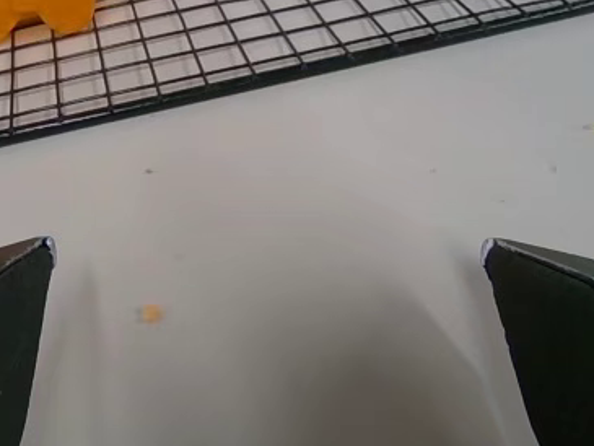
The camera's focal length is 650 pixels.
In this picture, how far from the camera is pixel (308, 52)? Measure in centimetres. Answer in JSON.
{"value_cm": 17.4}

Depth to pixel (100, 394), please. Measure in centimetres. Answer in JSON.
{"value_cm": 11.0}

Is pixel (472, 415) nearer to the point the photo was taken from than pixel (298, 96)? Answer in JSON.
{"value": true}

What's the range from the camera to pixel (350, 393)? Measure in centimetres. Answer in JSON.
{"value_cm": 11.1}

